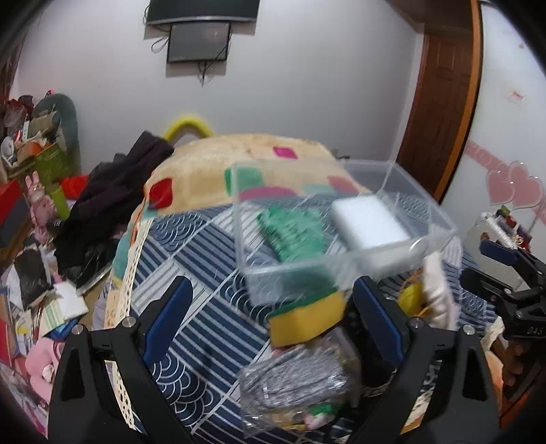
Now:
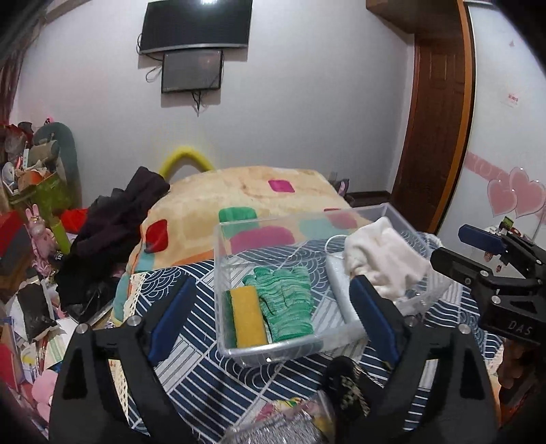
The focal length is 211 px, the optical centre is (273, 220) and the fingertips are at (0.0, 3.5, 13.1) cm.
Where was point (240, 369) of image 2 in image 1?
[251, 308]
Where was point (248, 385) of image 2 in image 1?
[260, 324]
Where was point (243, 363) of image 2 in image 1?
[258, 296]
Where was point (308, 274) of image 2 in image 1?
[319, 219]
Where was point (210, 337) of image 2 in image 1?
[220, 275]
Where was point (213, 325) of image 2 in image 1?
[224, 260]
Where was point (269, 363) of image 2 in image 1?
[281, 301]
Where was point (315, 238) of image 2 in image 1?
[322, 192]
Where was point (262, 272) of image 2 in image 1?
[276, 212]
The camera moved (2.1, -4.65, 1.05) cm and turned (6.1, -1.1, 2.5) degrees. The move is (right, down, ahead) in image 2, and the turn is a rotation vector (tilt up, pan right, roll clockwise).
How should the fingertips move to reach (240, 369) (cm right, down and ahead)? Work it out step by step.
In image 1: (251, 308)
Lens distortion: too large to triangulate
Depth by eye ~ 17.5 cm
Right of the camera ~ -3.5 cm
Down from the camera ~ 15.3 cm
Offset = (right, down, depth) - fingertips = (-3.5, 15.3, 17.5) - (0.0, 3.5, 13.1) = (-3.5, 11.8, 4.4) cm
Between the fingers? no
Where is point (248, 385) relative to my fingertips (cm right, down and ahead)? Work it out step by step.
In image 1: (260, 324)
Lens distortion: too large to triangulate
Depth by eye ~ 16.2 cm
Right of the camera ~ -2.5 cm
Down from the camera ~ 16.5 cm
Offset = (right, down, depth) - fingertips = (-2.5, 16.5, 16.2) - (0.0, 3.5, 13.1) = (-2.5, 13.0, 3.1) cm
Between the fingers? no
